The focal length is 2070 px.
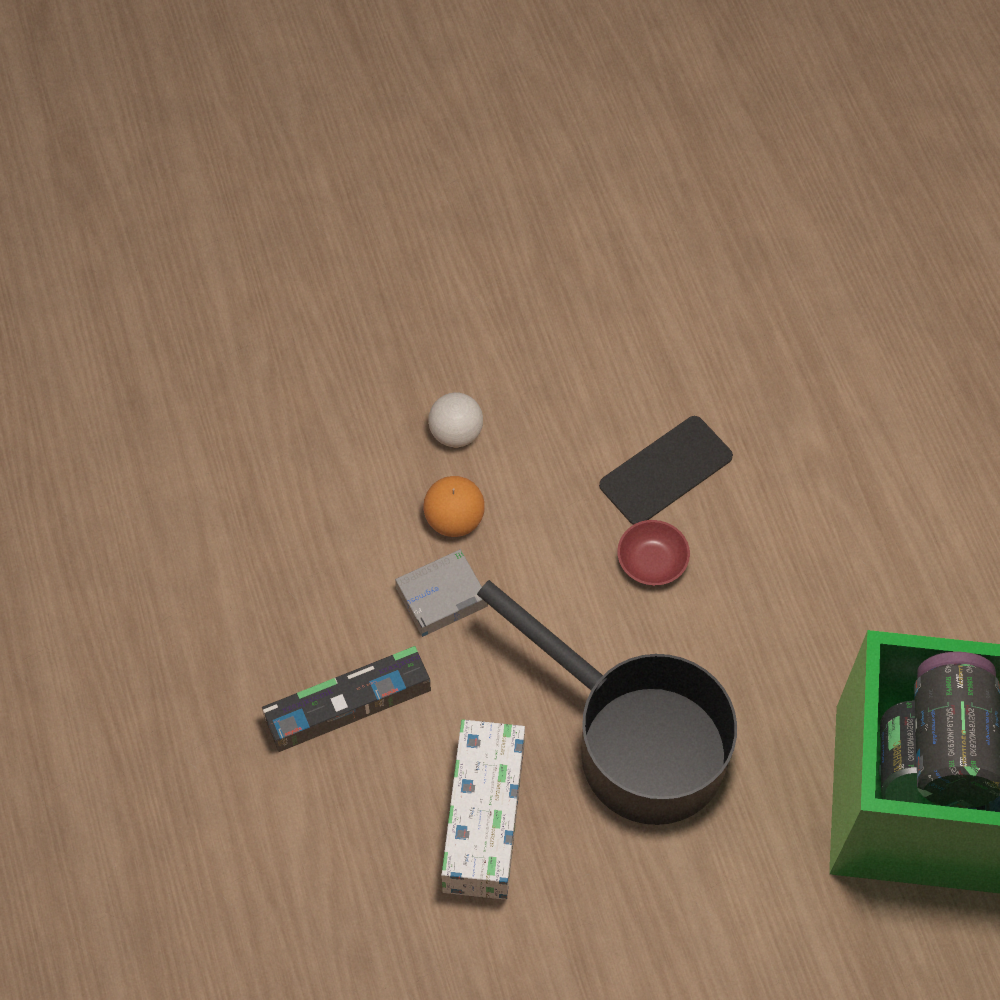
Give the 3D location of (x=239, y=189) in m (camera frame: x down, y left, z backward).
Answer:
(-0.407, 0.341, -2.714)

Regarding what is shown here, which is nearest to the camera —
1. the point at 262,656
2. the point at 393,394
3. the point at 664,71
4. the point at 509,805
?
the point at 509,805

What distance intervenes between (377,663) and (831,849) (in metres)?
0.550

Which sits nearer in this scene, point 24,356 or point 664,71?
point 24,356

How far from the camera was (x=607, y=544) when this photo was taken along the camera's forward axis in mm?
2480

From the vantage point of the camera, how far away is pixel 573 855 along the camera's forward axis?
2.304 m

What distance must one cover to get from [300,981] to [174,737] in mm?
320

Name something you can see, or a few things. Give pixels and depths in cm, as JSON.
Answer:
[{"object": "ball", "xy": [455, 419], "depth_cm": 248.6}, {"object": "bowl", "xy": [653, 552], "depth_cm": 247.1}]

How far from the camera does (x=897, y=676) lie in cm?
225.5

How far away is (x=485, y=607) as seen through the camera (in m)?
2.440

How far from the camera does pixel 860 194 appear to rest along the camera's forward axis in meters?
2.715

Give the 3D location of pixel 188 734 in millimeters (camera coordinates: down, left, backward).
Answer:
(268, 356, -2368)

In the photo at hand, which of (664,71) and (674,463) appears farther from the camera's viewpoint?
(664,71)

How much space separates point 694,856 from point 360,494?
23.39 inches

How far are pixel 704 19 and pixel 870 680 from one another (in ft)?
3.591

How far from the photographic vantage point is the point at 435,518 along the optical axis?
243.9 cm

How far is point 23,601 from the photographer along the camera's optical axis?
2.443 m

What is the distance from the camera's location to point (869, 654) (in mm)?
2178
